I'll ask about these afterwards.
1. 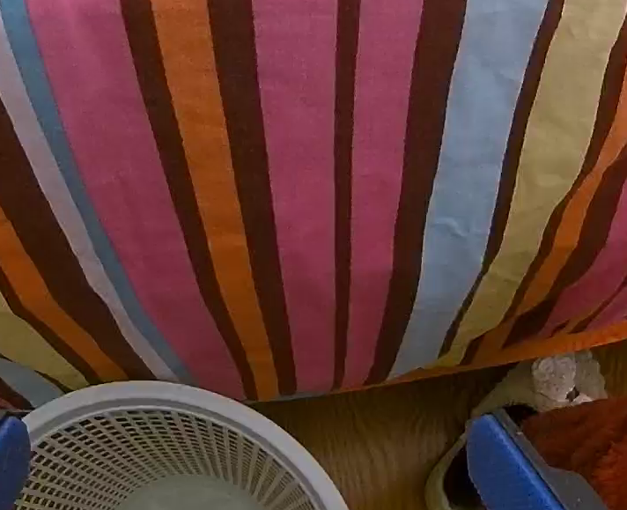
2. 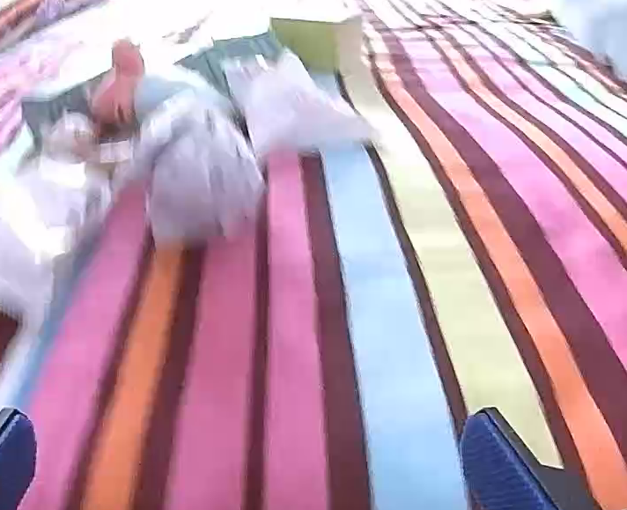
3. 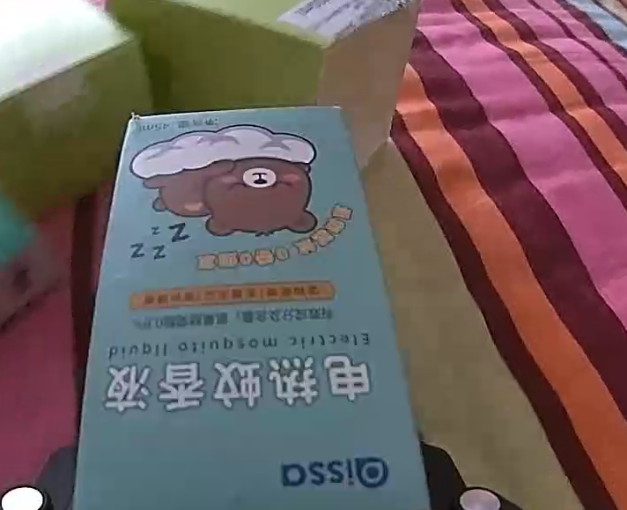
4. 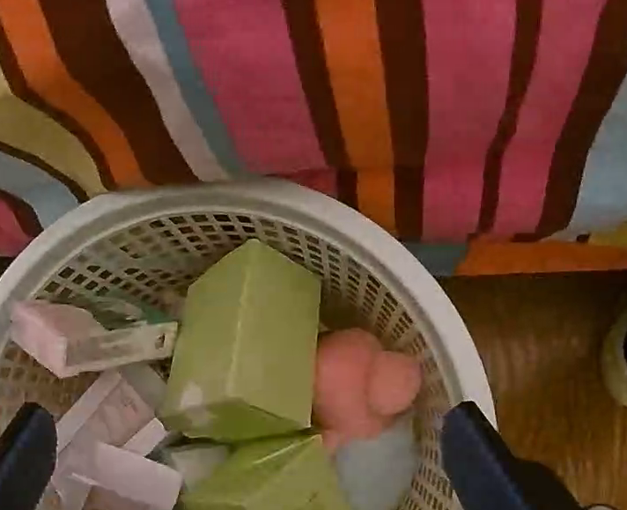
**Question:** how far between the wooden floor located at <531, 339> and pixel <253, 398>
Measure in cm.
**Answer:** 28.5

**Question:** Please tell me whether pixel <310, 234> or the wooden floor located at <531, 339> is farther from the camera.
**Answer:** wooden floor located at <531, 339>

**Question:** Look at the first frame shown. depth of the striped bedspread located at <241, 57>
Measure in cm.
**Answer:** 16.2

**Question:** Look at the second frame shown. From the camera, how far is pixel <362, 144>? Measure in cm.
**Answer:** 37.6

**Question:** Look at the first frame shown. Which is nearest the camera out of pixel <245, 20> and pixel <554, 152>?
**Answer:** pixel <245, 20>

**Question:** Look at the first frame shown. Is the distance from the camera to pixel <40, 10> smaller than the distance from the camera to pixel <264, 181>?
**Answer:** yes

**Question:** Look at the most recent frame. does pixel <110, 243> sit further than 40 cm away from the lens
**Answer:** no

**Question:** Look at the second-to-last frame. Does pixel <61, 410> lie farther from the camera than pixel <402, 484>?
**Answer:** yes

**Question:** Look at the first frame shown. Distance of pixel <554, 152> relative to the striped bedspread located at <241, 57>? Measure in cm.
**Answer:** 13.7

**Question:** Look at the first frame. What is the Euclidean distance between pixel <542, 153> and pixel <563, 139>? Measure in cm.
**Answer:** 1.1

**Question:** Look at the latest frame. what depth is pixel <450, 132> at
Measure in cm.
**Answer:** 20.3

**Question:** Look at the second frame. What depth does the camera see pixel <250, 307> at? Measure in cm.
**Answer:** 24.2

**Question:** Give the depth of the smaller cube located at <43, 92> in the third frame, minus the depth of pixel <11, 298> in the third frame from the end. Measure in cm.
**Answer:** -9.7

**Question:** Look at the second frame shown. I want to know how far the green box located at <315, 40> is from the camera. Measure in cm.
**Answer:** 50.7

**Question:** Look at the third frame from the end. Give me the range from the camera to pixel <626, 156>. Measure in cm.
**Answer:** 35.8

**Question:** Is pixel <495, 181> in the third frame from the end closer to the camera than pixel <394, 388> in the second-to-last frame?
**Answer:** no

